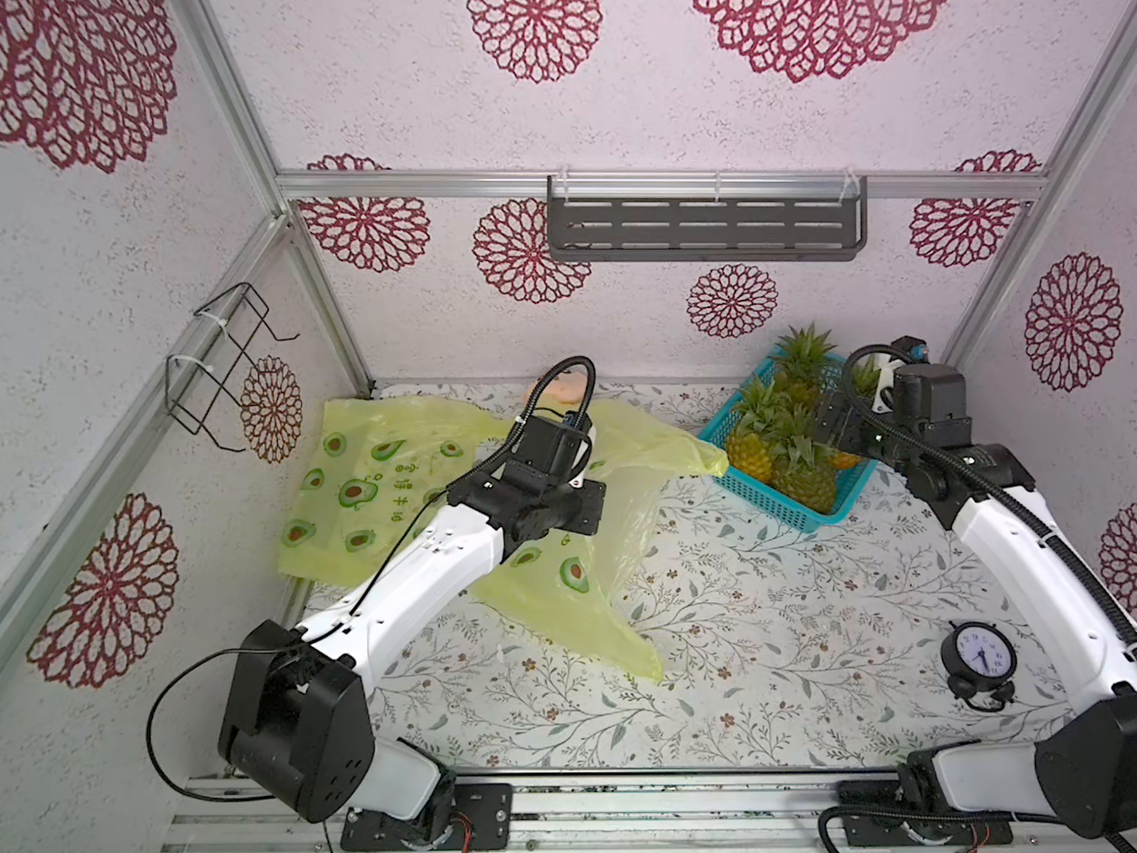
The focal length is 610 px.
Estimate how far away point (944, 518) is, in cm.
56.7
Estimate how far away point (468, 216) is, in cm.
100.4
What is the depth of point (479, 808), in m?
0.76
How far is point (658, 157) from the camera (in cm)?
93.2
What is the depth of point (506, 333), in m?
1.19
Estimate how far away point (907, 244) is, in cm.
106.0
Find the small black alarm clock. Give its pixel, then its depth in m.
(976, 659), 0.858 m
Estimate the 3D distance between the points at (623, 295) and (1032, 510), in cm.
78.1
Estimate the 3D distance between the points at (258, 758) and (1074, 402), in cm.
111.2
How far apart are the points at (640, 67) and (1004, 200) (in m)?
0.63
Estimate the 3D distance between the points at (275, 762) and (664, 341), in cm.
95.5
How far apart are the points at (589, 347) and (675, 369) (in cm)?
18.5
